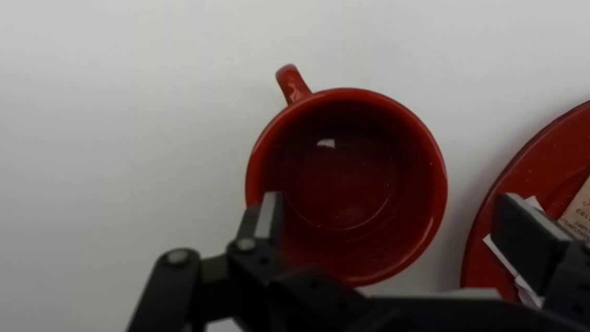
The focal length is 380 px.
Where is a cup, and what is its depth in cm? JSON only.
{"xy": [346, 155], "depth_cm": 25.0}
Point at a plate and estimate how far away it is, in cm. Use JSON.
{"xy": [586, 142], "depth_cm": 22.9}
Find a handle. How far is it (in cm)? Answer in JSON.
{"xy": [295, 90], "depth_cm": 19.0}
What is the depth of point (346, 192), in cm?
25.1
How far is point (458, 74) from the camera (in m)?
0.248
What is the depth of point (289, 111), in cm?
17.6
